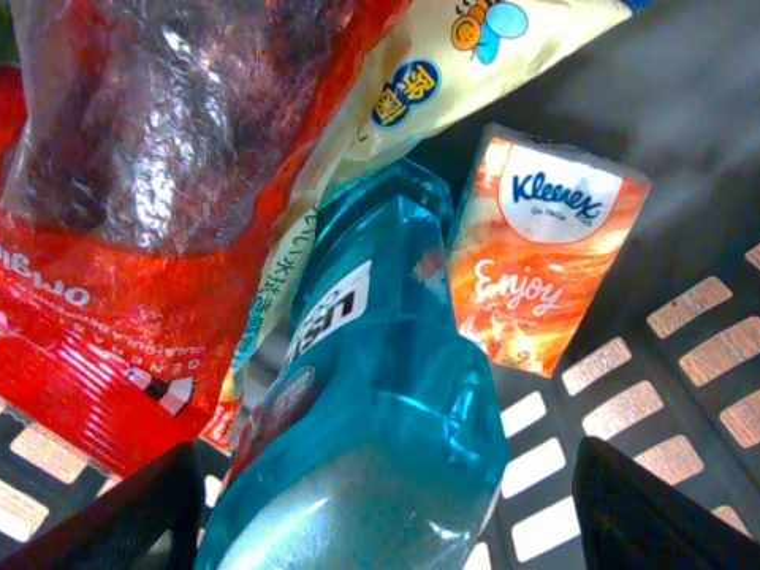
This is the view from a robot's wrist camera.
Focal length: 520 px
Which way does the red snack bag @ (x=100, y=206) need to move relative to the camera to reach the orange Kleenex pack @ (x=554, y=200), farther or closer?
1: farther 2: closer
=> 1: farther
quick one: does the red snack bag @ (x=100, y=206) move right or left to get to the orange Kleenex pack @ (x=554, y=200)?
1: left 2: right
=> 2: right
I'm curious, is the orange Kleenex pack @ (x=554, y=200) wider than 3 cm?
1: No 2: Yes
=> 2: Yes
